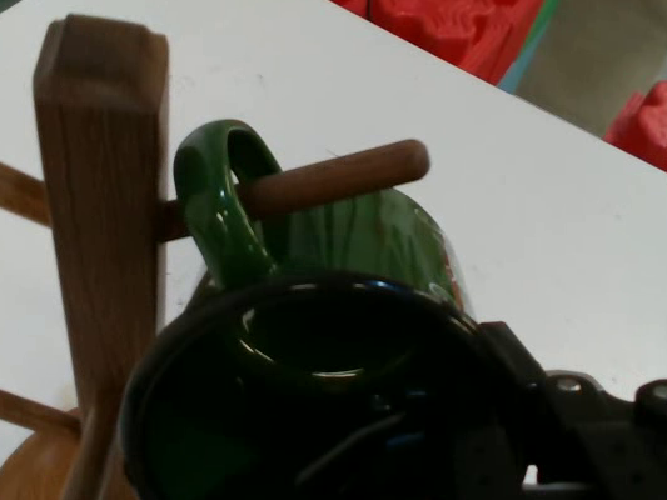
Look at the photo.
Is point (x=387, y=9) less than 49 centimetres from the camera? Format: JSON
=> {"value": false}
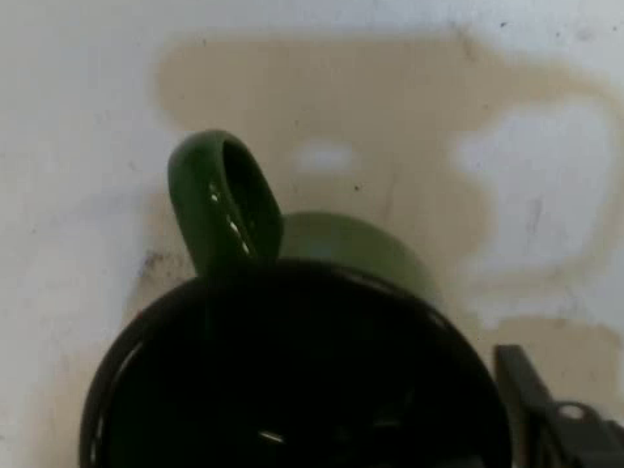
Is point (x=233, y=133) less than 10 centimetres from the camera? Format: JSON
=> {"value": false}
